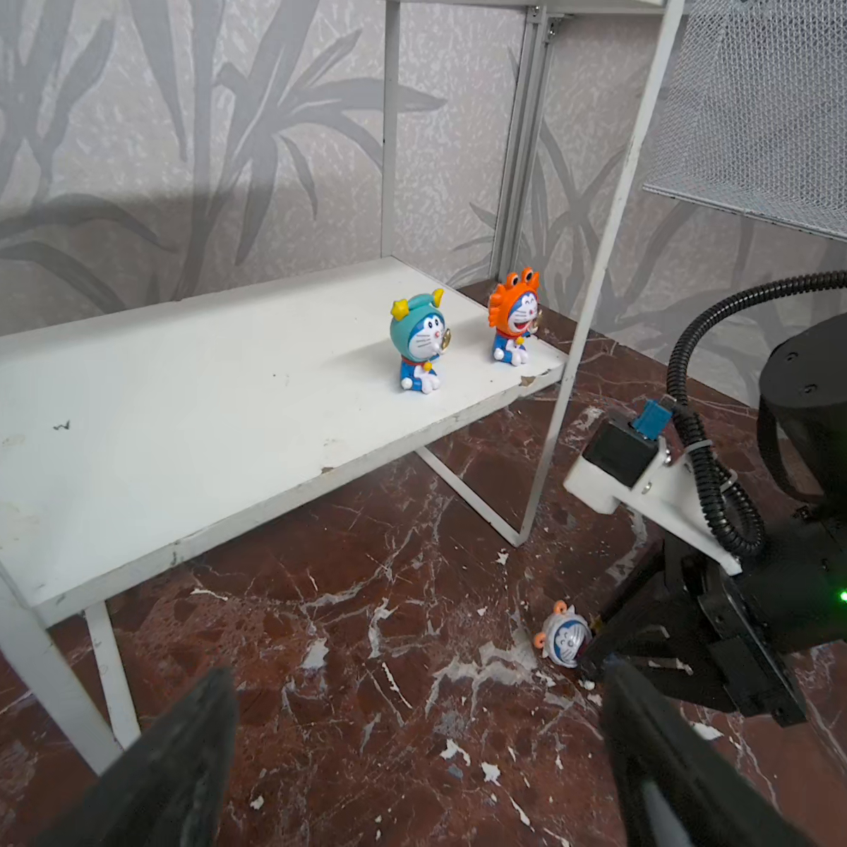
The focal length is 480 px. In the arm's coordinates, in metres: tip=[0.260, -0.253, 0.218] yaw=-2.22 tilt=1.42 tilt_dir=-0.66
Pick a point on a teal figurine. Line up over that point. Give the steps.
Teal figurine: at (416, 344)
Where the gripper would land: below the picture
Offset right in the picture ~ 0.003 m
Offset up in the picture ~ 0.169 m
Picture right, in the arm's axes = (cos(yaw), sin(yaw)) = (cos(-2.22), sin(-2.22)) = (-0.605, -0.797)
Picture up, in the arm's axes = (-sin(yaw), cos(yaw)) = (0.797, -0.605)
Move = offset right * picture right + offset up * picture up = 0.003 * (-0.605, -0.797) + 0.169 * (0.797, -0.605) = (0.133, -0.105) m
Goal = tip + move = (0.260, -0.253) + (0.133, -0.105) = (0.393, -0.358) m
Distance to move = sqrt(0.133**2 + (-0.105)**2) = 0.169 m
Already lined up (within 0.02 m)? 0.169 >= 0.02, so no
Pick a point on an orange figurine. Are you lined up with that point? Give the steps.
Orange figurine: at (512, 315)
Where the gripper would land: below the picture
Offset right in the picture ~ 0.057 m
Offset up in the picture ~ 0.203 m
Picture right, in the arm's axes = (cos(yaw), sin(yaw)) = (cos(-2.22), sin(-2.22)) = (-0.605, -0.797)
Picture up, in the arm's axes = (-sin(yaw), cos(yaw)) = (0.797, -0.605)
Move = offset right * picture right + offset up * picture up = 0.057 * (-0.605, -0.797) + 0.203 * (0.797, -0.605) = (0.127, -0.168) m
Goal = tip + move = (0.260, -0.253) + (0.127, -0.168) = (0.387, -0.421) m
Distance to move = sqrt(0.127**2 + (-0.168)**2) = 0.211 m
Lined up (within 0.02 m)? 0.211 >= 0.02, so no
